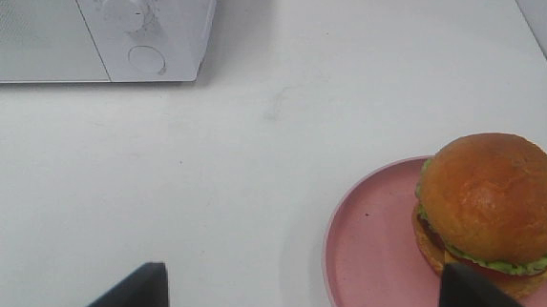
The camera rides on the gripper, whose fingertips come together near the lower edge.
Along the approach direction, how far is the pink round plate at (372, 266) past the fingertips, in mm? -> 217 mm
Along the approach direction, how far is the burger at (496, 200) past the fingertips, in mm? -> 160 mm
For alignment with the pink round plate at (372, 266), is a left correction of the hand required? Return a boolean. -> false
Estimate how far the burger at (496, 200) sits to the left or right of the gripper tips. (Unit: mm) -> right by 119 mm
